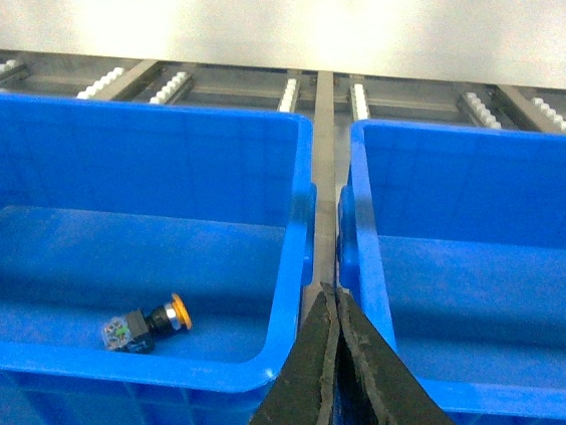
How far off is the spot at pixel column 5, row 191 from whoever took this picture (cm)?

About 54.7 centimeters

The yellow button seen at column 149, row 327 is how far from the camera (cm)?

About 39.0 centimeters

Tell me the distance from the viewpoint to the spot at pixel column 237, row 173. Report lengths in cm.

About 49.7 centimeters

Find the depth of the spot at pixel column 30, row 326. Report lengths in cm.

About 42.3 centimeters

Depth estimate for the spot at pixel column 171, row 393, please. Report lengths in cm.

About 20.9 centimeters

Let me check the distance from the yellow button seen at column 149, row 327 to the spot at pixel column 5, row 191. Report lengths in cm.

About 32.3 centimeters

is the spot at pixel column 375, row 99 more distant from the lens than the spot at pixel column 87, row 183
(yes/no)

Yes

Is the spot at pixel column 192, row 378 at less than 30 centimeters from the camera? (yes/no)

Yes

